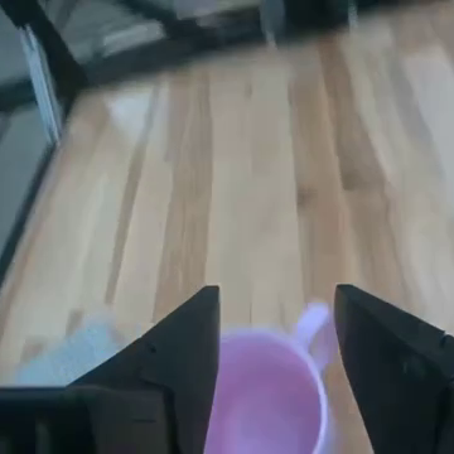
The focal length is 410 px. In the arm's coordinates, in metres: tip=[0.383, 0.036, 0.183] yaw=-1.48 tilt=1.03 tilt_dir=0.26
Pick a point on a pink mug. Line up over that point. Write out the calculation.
Pink mug: pixel (267, 391)
Where the gripper would land: (337, 439)
Offset right in the picture ≈ -0.041 m
Offset up in the picture ≈ 0.027 m
Picture right, in the arm's axes = (cos(yaw), sin(yaw)) = (cos(-1.48), sin(-1.48)) = (0.091, -0.996)
Picture up, in the arm's axes = (-sin(yaw), cos(yaw)) = (0.996, 0.091)
Move = offset right · picture right + offset up · picture up = -0.041 · (0.091, -0.996) + 0.027 · (0.996, 0.091) = (0.023, 0.043) m
Goal = tip + move = (0.383, 0.036) + (0.023, 0.043) = (0.406, 0.079) m
Distance to move = √(0.023² + 0.043²) = 0.049 m
Lined up before the move (within 0.02 m)? 0.049 ≥ 0.02, so no
